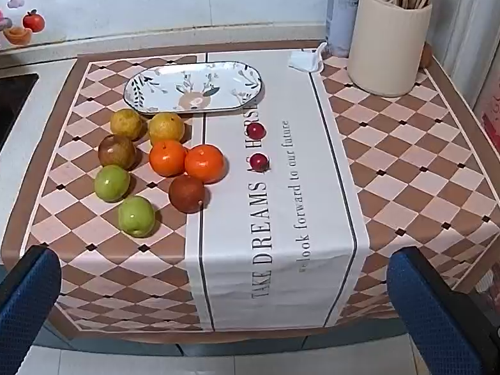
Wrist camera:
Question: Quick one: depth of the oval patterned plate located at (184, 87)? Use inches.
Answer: 32.1 in

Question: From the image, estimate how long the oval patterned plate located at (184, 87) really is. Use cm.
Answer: 28.3 cm

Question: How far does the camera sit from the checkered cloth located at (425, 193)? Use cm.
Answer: 59.2 cm

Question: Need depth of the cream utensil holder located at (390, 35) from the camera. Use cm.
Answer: 67.6 cm

